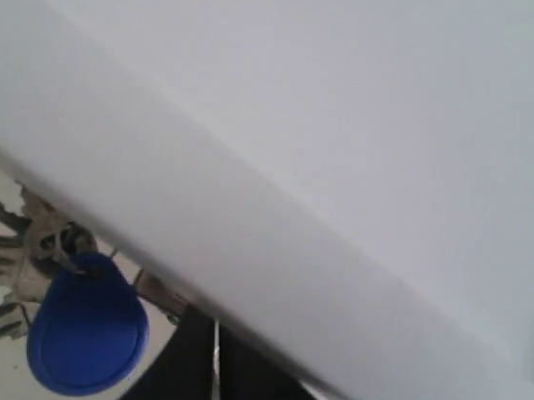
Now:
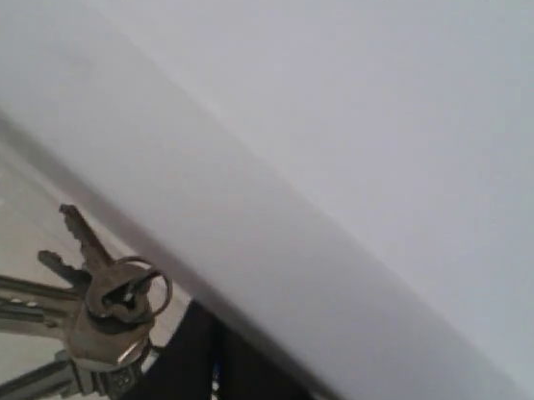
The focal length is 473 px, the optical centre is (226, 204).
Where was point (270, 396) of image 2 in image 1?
on the gripper
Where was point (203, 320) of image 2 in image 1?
on the gripper
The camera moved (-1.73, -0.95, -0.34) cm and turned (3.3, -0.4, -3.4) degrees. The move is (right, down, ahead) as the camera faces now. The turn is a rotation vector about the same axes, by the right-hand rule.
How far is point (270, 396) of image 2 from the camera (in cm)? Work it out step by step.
Same point in image 1: it moves with the camera, so can't triangulate
Depth ~ 7.5 cm
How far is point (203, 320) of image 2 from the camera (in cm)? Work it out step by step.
Same point in image 1: it moves with the camera, so can't triangulate
Depth ~ 10.1 cm
